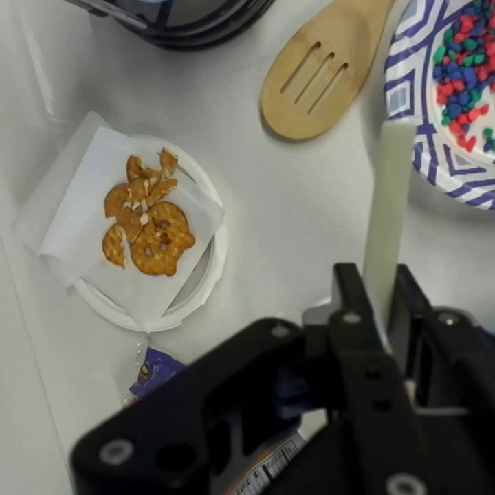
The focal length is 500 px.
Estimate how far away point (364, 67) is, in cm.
32.6
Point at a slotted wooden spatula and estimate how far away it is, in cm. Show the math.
Position in the image: (319, 71)
Edge pixels: (290, 39), (363, 84)
Apparent span = sqrt((363 - 290)^2 + (84 - 39)^2) = 86 px
True span ≈ 5.7 cm
Distance from the camera = focal length * true span / apparent span = 500 * 5.7 / 86 = 33.1 cm
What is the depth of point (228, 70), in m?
0.36
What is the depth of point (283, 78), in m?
0.34
